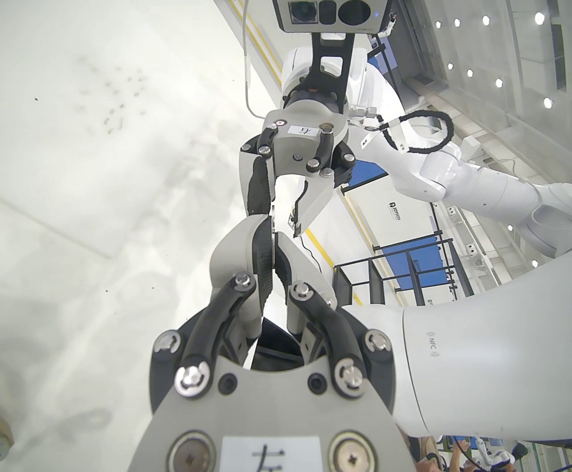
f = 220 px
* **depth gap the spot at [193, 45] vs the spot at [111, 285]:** 168 millimeters.
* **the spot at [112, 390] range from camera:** 158 millimeters.
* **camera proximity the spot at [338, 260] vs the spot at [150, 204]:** The spot at [150, 204].
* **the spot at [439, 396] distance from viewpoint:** 302 millimeters.
